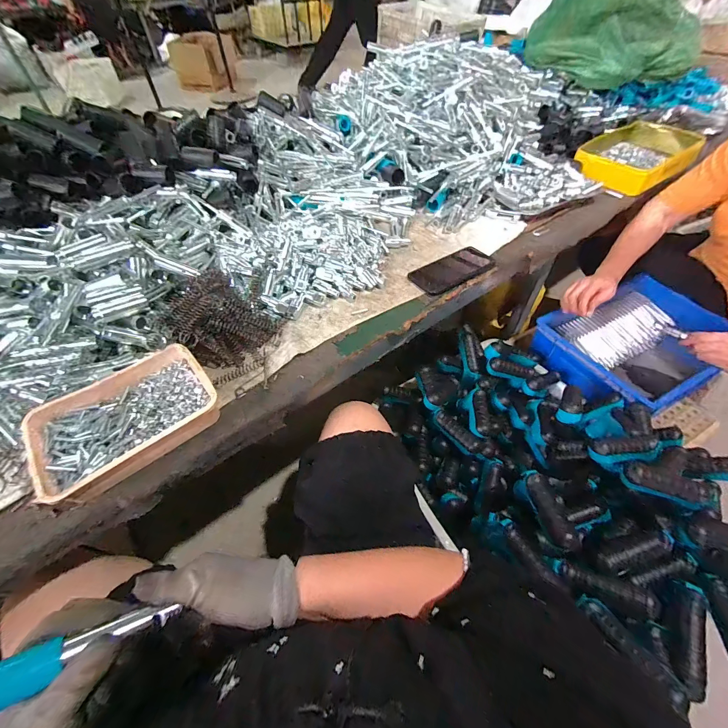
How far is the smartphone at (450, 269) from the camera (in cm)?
63.9
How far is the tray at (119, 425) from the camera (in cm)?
43.0
